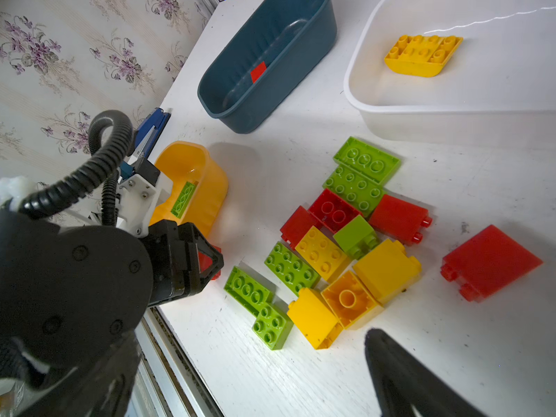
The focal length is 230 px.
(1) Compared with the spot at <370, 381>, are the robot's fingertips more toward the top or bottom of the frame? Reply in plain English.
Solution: The robot's fingertips are closer to the top edge than the spot at <370, 381>.
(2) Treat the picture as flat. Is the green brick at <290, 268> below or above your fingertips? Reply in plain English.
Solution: In the picture, the green brick at <290, 268> is above the fingertips.
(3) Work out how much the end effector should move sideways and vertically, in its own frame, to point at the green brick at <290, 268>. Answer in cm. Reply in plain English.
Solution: The alignment correction needed for the green brick at <290, 268> in the tool frame is 4.9 centimetres to the right and 8.9 centimetres down.
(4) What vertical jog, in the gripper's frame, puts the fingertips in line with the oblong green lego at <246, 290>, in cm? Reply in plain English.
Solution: The up/down offset of the oblong green lego at <246, 290> from the tool axis, in the end effector's frame, is 12.9 centimetres down.
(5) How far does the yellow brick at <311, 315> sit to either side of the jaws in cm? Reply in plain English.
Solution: The side offset from the fingertips to the yellow brick at <311, 315> works out to 5.8 centimetres to the right.
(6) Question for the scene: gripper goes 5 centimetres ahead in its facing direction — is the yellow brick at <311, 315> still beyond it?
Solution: Yes.
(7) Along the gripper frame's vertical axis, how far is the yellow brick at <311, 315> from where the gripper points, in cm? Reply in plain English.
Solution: The gripper's vertical error to the yellow brick at <311, 315>, expressed in its own frame, is 9.0 centimetres down.
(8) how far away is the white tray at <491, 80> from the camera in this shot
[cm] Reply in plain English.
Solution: Judging by eye, the white tray is 22.2 centimetres from the camera.
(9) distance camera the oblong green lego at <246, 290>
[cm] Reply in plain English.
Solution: The scene depth at the oblong green lego at <246, 290> is 28.9 centimetres.
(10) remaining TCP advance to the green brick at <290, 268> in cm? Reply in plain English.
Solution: Along where the gripper points, the separation between its tips and the green brick at <290, 268> is 14.4 centimetres.
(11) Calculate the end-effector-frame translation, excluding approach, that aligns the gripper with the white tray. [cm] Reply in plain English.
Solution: The in-plane displacement between the gripper axis and the white tray amounts to 23.4 centimetres to the right and 8.8 centimetres up.
